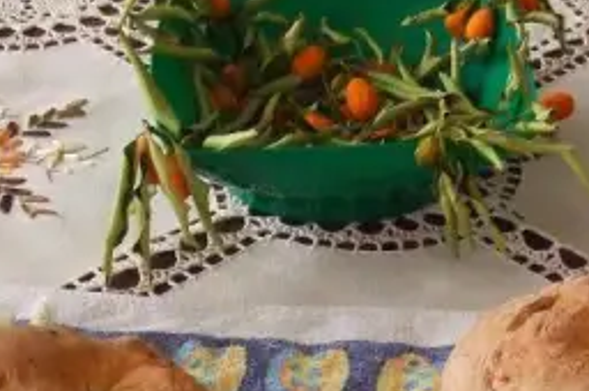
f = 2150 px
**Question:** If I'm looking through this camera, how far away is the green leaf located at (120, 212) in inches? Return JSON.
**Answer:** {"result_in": 42.9}

